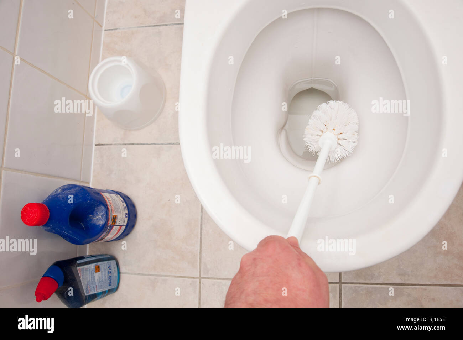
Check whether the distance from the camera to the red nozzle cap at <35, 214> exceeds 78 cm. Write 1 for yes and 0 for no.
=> 0
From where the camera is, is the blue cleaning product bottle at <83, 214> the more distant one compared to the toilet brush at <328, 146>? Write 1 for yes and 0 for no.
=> 1
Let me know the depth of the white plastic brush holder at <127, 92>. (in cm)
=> 66.9
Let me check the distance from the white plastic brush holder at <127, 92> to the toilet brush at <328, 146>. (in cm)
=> 39.0
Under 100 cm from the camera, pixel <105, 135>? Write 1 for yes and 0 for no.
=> 1
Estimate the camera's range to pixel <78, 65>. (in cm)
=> 66.7
